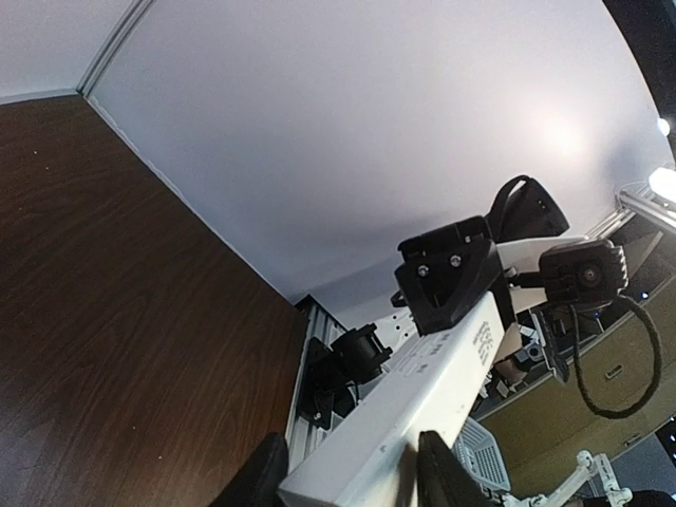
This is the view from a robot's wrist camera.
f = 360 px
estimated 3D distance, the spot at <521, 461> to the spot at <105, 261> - 3024 mm
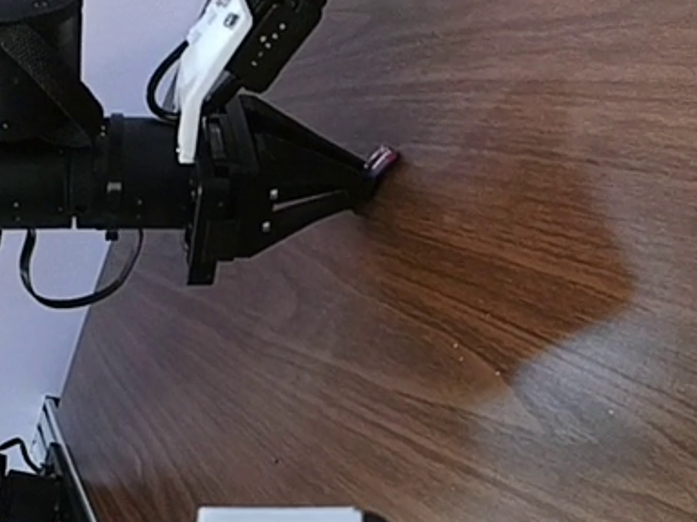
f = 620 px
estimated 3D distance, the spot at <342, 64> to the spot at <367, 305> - 185 mm
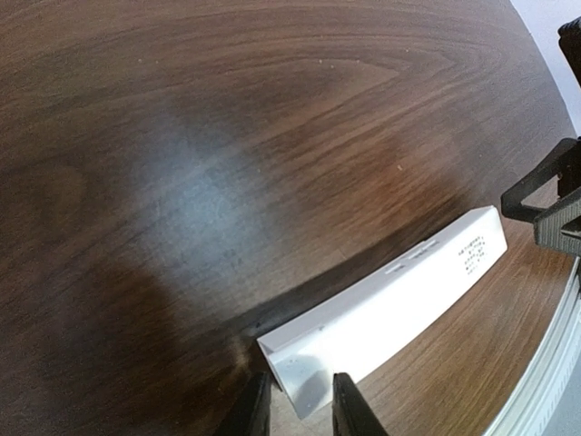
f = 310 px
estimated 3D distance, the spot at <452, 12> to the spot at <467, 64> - 73 mm
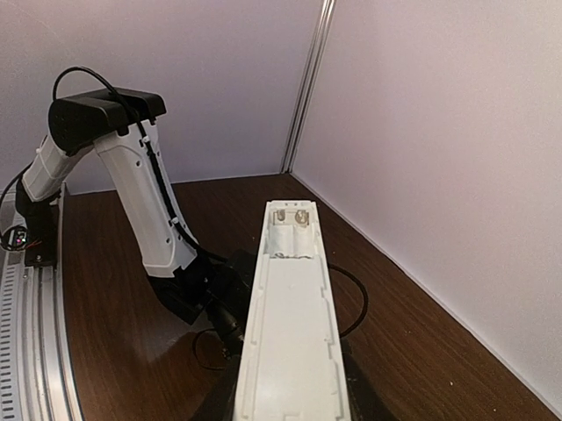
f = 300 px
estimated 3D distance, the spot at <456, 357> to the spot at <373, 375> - 202 mm
